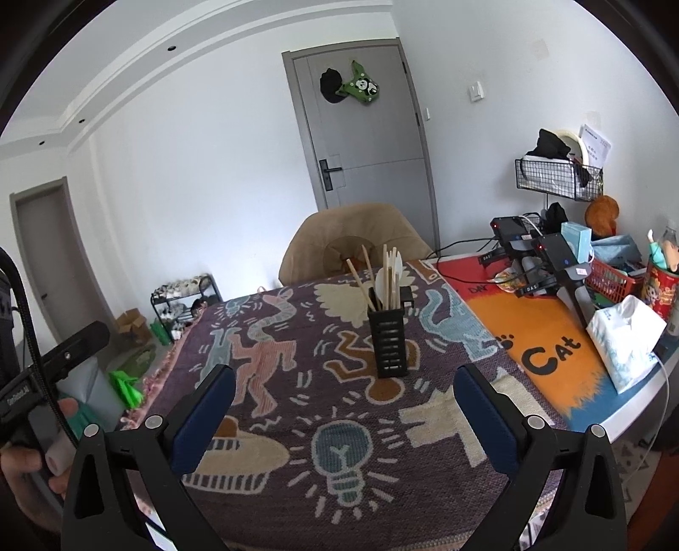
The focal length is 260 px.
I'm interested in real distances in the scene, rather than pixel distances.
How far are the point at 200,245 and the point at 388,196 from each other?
1.54 meters

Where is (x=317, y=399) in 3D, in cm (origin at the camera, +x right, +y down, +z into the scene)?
(-4.0, 16.2, 37.0)

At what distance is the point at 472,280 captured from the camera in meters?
0.59

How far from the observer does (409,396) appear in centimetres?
33.9

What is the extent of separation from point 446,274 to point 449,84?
1152 mm

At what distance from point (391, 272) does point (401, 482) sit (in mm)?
268

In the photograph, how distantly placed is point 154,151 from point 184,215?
0.65 m

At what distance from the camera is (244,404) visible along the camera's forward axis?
37.9cm

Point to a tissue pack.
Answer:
(628,339)

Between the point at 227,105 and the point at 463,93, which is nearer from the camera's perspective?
the point at 463,93

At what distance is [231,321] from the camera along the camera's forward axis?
0.65m

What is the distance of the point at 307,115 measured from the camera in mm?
1516

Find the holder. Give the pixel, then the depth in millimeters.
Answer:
(388, 341), 350 millimeters

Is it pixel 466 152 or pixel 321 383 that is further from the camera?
pixel 466 152

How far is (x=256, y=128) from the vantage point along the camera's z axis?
1526mm

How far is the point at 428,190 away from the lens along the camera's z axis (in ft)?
5.91

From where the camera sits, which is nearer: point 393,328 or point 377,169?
point 393,328

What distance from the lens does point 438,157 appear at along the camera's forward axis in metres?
1.50

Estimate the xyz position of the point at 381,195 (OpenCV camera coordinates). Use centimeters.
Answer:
(27.5, -70.7, 181.2)
